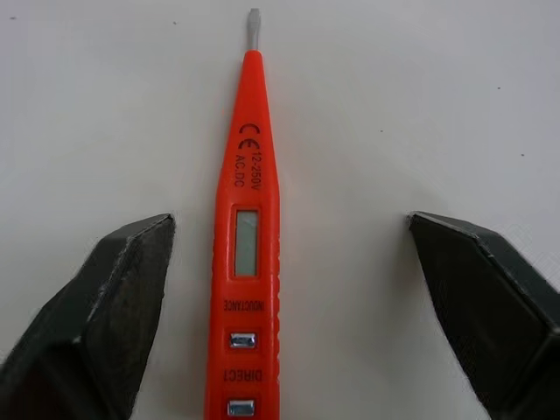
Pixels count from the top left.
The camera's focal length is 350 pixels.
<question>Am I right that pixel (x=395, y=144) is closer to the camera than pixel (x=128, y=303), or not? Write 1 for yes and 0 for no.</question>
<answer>0</answer>
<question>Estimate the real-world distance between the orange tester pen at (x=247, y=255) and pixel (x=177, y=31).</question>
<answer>7.4 cm</answer>
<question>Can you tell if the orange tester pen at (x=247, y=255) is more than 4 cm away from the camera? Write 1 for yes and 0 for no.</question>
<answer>1</answer>
